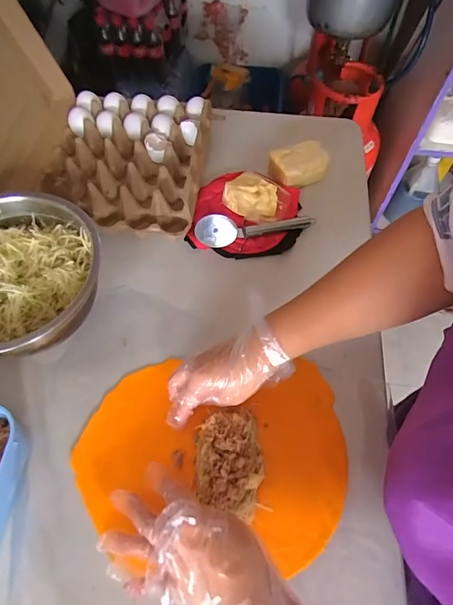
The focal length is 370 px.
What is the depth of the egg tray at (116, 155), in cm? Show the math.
Opposite edges: (45, 173), (202, 173)
Real size ~ 25.3 cm
Size in pixels = 202 - 45 = 157 px
Depth = focal length * real size / size in pixels = 370 * 25.3 / 157 = 59.6 cm
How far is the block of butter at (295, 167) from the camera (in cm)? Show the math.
Opposite edges: (268, 164), (328, 163)
Real size ~ 9.8 cm
Size in pixels = sqrt((328 - 268)**2 + (164 - 163)**2) = 60 px
Depth = focal length * real size / size in pixels = 370 * 9.8 / 60 = 60.4 cm
